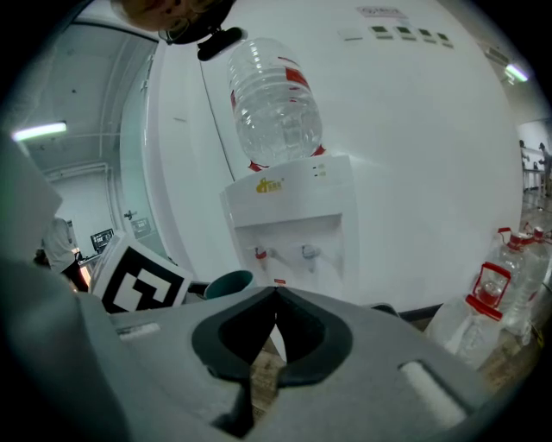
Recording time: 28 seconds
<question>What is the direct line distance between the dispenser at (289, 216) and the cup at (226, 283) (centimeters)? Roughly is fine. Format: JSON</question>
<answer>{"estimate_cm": 17}</answer>
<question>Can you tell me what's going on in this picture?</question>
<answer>A gripper-mounted fisheye camera looks toward a white water dispenser with a large clear bottle on top, with more bottles on the floor to the right and a black-and-white marker to the left.</answer>
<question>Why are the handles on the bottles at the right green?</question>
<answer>They're red, not green.</answer>
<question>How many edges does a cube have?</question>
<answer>Twelve edges</answer>
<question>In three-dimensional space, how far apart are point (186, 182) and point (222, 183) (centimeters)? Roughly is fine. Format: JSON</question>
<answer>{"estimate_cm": 23}</answer>
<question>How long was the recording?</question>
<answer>The recording lasted 28 seconds.</answer>
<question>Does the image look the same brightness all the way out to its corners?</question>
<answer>No, the corners are black.</answer>
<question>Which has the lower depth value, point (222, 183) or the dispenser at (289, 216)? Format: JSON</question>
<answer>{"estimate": "dispenser at (289, 216)"}</answer>
